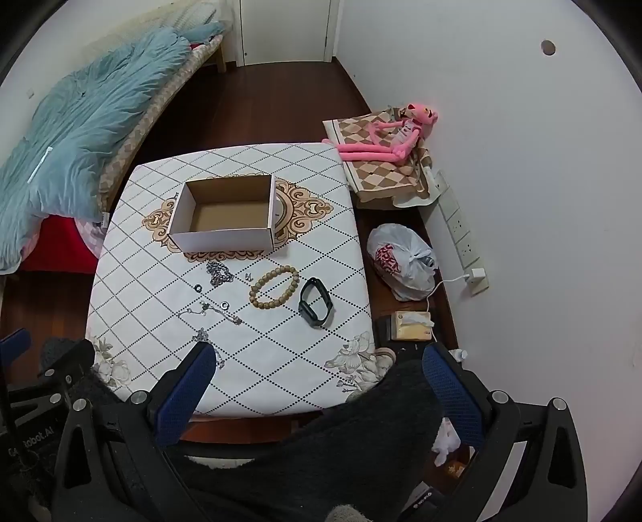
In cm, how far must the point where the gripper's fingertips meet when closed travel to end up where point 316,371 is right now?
25.3

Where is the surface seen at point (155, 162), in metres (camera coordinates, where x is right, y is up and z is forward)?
(-0.442, 0.300, 0.511)

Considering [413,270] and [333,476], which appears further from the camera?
[413,270]

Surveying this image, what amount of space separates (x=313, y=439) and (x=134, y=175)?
72.8 cm

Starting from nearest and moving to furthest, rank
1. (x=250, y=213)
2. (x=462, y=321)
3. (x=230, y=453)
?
(x=230, y=453) < (x=250, y=213) < (x=462, y=321)

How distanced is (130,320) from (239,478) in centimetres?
32.8

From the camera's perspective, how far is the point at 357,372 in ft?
1.177

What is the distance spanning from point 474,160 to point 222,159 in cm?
69.2

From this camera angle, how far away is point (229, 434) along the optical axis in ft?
2.139

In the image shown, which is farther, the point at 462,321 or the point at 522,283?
the point at 462,321

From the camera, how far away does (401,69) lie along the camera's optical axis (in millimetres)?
795

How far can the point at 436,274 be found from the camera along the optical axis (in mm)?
850

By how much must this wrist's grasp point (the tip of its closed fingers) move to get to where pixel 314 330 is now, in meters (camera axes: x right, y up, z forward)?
(-0.008, -0.053, 0.252)

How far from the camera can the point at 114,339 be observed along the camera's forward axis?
333 millimetres

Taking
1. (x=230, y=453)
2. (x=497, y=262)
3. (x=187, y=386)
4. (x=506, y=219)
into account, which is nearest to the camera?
(x=187, y=386)

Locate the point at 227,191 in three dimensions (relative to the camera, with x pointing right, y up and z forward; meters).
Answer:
(-0.177, 0.158, 0.437)

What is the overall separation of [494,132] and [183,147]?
1.478 m

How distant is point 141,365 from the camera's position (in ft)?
1.068

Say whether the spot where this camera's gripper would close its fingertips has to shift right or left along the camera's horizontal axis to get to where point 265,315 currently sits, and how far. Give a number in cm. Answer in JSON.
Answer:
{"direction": "left", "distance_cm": 8.7}

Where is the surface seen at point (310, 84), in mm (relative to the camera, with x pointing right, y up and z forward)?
(-69, 1491, 1536)

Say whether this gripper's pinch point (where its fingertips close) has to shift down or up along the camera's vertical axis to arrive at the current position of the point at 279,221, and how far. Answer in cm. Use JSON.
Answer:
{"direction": "up", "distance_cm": 13.3}

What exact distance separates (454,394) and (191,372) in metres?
0.103

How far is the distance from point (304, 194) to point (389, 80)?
1.007 m

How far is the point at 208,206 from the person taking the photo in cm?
45.7

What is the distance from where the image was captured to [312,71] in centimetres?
167.0

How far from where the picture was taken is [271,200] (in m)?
0.388
